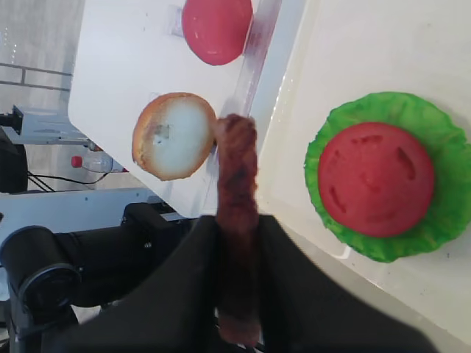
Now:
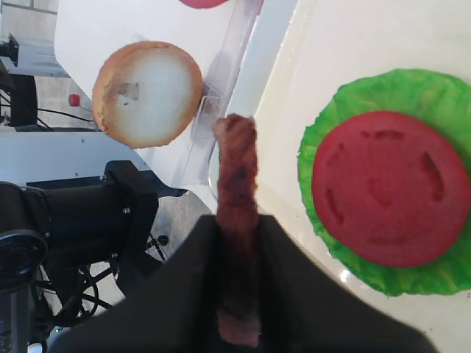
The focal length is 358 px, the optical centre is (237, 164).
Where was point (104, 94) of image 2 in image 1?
[144, 134]
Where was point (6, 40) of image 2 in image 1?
[10, 112]
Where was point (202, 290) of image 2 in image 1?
on the gripper
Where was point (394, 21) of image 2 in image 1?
[364, 63]
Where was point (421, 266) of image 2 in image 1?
[408, 233]
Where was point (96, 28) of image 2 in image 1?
[112, 91]
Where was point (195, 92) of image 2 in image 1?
[211, 131]
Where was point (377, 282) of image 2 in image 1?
[377, 255]
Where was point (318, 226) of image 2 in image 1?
[326, 219]
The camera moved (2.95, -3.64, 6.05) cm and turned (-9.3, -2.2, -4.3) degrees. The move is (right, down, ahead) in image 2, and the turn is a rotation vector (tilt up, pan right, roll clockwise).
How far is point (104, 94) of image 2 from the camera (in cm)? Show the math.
In image 1: (144, 134)
Lens distortion: small
Without the rotation = (144, 134) rotated by (9.3, 2.2, 4.3) degrees = (161, 68)
Disparity in x = 161 − 104 = 57 px
Pixels from centre = 161 − 237 = -76 px
Depth = (focal length × move right − pixels from centre × move ahead) / disparity = (358 × 2.95 − (-76) × 6.05) / 57 = (1056.1 − (-459.8)) / 57 = 1515.9 / 57 = 26.6 cm
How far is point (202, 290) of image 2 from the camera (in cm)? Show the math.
In image 1: it moves with the camera, so can't triangulate
Depth ≈ 7.8 cm
